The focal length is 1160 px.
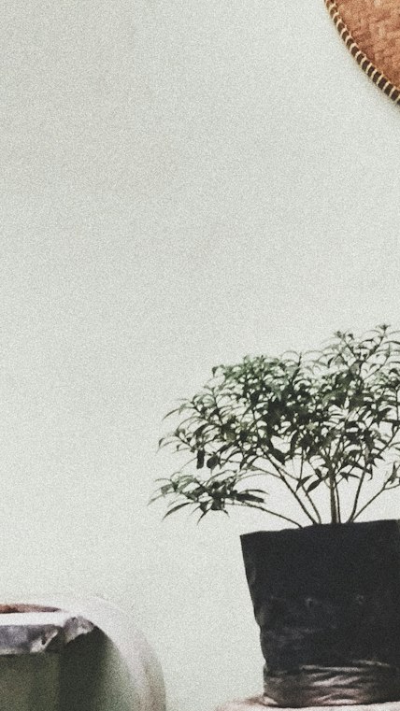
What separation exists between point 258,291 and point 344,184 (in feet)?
0.62

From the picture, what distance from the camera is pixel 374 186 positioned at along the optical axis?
5.22ft

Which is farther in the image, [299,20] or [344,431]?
[299,20]

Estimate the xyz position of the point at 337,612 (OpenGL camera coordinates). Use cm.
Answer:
(14, -26, -115)

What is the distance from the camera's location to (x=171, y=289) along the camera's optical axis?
1.58 m

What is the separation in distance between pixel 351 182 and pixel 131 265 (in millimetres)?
319

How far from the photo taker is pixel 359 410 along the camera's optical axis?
1.26 meters

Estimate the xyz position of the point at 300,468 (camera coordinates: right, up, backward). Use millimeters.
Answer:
(113, -127, -1292)

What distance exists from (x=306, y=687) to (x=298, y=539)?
15 centimetres

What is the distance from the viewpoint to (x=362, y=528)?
1.16 metres

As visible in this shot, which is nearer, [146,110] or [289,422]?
[289,422]

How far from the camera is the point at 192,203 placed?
1599mm

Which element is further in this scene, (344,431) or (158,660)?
(158,660)

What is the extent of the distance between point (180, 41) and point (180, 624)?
790 mm

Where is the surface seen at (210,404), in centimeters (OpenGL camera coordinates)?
(1, -5, -130)

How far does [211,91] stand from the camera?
163 cm

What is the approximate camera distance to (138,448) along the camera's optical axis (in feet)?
5.04

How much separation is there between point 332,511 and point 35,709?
44cm

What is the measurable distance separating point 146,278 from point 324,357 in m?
0.27

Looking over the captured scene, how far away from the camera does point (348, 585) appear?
1.15m

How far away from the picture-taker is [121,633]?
123cm
